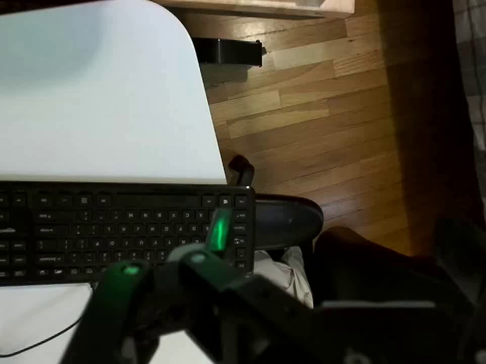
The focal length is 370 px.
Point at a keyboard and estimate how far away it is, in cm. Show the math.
Position in the image: (28, 233)
Endpoints: (94, 183), (94, 280)
Span in pixels = 280 − 183 = 97 px
True span ≈ 13.5 cm
Distance = focal length × true span / span in pixels = 370 × 13.5 / 97 = 51.5 cm
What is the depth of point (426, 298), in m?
0.568
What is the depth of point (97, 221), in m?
0.505
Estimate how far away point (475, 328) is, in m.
0.077
